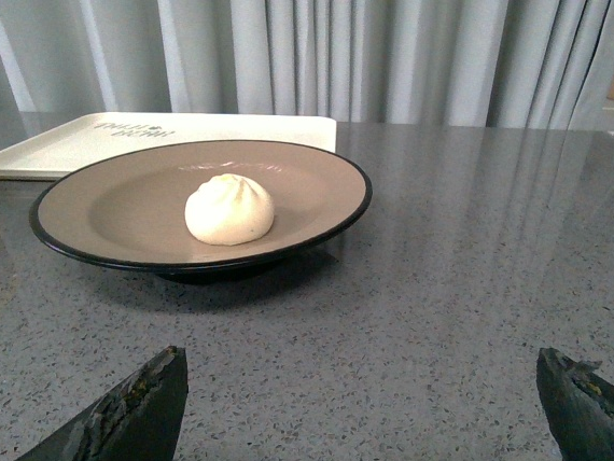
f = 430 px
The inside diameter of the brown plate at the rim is 20.5 cm.
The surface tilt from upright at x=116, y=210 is 47°.
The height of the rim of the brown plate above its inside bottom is 3.6 cm.
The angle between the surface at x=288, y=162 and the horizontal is 37°.
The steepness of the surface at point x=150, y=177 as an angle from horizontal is 35°.
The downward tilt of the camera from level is 26°.
